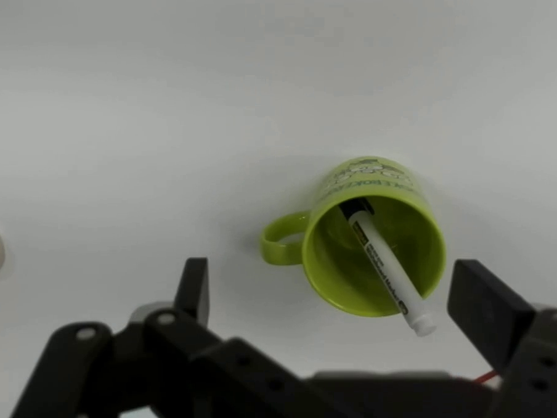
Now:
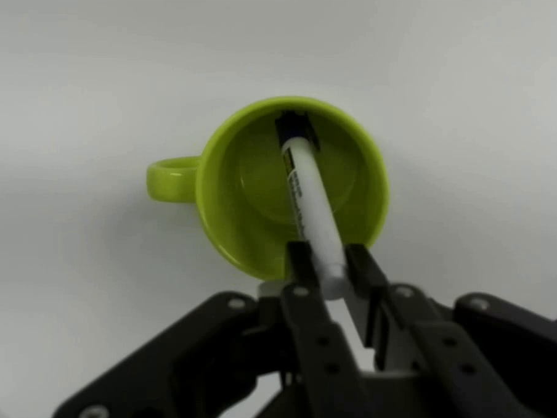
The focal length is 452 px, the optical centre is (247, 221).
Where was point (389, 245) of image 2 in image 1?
[451, 258]
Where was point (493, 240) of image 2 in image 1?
[540, 254]
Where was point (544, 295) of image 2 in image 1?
out of view
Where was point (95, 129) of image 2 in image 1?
[209, 173]
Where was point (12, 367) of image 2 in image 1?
hidden
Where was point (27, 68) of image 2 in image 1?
[155, 129]
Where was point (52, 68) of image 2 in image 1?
[175, 128]
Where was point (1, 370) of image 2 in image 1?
hidden
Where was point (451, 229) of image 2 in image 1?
[504, 245]
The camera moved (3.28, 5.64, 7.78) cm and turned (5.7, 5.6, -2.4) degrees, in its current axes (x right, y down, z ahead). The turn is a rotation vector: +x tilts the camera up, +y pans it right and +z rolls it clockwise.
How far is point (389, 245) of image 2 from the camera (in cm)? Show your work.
Match in image 1: (451, 258)
Lens distortion: small
With the camera's turn undone = (451, 258) rotated by (-5.7, -5.6, 2.4) degrees = (400, 309)
Disparity in y = 309 − 245 = 64 px
Pixels from centre = 309 − 221 = 88 px
Depth = (focal length × move down − pixels from centre × move ahead) / disparity = (452 × 5.64 − 88 × 7.78) / 64 = (2549.28 − 684.64) / 64 = 1864.64 / 64 = 29.1 cm
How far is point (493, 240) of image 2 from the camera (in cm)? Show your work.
Match in image 1: (540, 254)
Lens distortion: small
With the camera's turn undone = (540, 254) rotated by (-5.7, -5.6, 2.4) degrees = (482, 307)
Disparity in y = 307 − 240 = 67 px
Pixels from centre = 307 − 221 = 86 px
Depth = (focal length × move down − pixels from centre × move ahead) / disparity = (452 × 5.64 − 86 × 7.78) / 67 = (2549.28 − 669.08) / 67 = 1880.2 / 67 = 28.1 cm
